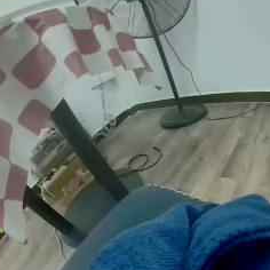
Q: For pixel (194,144) and pixel (210,94), whose distance to the camera is larger?
A: pixel (194,144) B: pixel (210,94)
A: B
Q: What distance separates pixel (198,139) from the camera?
A: 55 centimeters B: 15 centimeters C: 28 centimeters D: 107 centimeters
A: D
Q: Which is at a greater distance from the camera, pixel (66,80) or pixel (244,163)?
A: pixel (244,163) B: pixel (66,80)
A: A
Q: Report the depth value at pixel (79,144).
A: 123 centimeters B: 68 centimeters C: 38 centimeters
A: B
Q: Distance between pixel (79,144) and pixel (194,144) please
A: 67 centimeters B: 107 centimeters C: 170 centimeters
A: A
Q: Depth estimate for pixel (79,87), please.
A: 102 centimeters B: 188 centimeters
A: B
